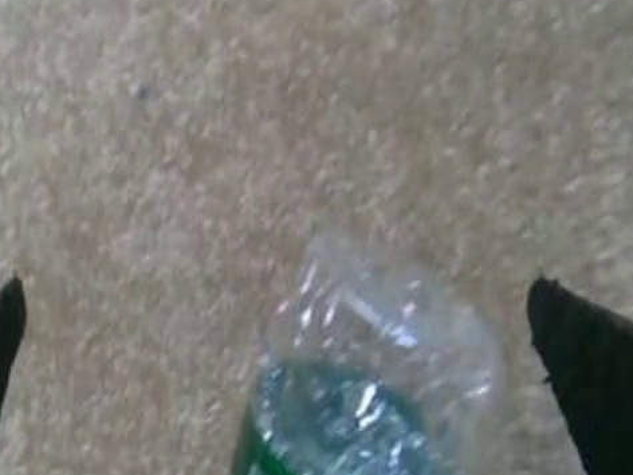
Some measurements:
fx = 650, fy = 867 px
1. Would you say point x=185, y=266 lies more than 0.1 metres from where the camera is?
yes
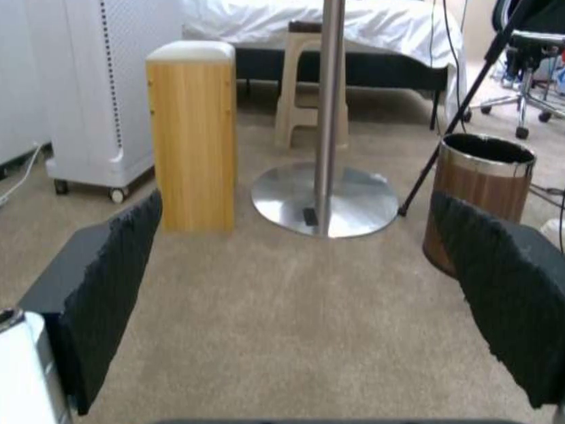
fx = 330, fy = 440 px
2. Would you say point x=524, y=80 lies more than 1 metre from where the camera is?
yes
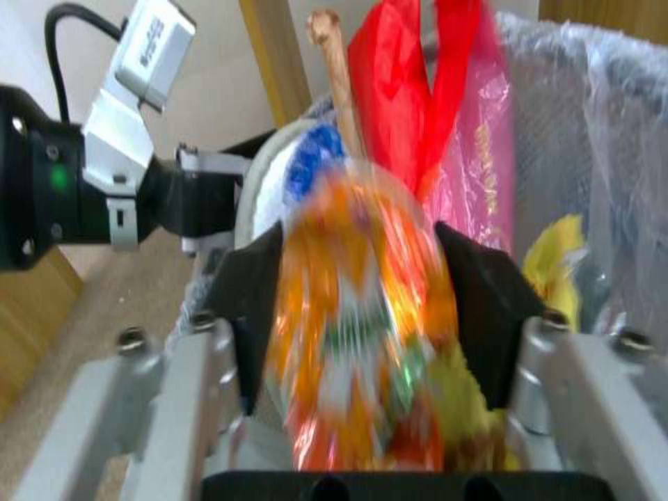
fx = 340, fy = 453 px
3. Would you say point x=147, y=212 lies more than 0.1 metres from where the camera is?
yes
